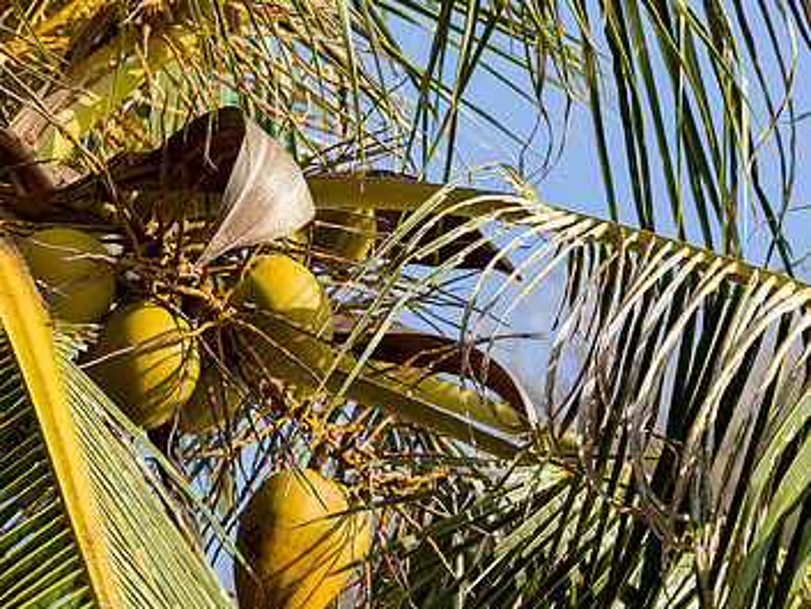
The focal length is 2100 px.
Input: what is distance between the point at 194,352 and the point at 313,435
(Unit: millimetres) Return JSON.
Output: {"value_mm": 340}
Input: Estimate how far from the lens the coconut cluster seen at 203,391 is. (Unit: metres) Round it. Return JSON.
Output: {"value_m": 2.98}
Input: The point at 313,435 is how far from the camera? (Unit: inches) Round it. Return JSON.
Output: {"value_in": 123}
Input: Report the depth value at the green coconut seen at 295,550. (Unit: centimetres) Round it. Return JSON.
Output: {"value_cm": 299}
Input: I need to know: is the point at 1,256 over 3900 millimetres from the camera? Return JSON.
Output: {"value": false}
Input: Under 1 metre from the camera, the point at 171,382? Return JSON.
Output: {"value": false}
